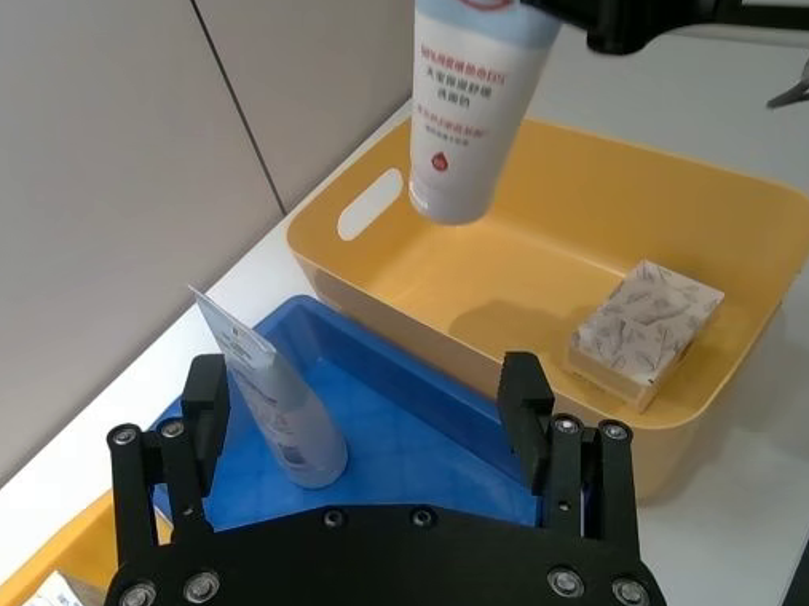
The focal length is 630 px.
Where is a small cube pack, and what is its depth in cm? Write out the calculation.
Position in the image: (645, 330)
Endpoints: (597, 384), (679, 274)
Span in the image = sqrt((679 - 597)^2 + (384 - 274)^2) = 137 px
Actual span: about 9.9 cm
Distance from the camera = focal length * actual span / span in the image = 630 * 9.9 / 137 = 45.5 cm
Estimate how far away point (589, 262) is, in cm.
53.4
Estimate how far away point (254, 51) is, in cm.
57.3
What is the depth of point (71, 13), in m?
0.419
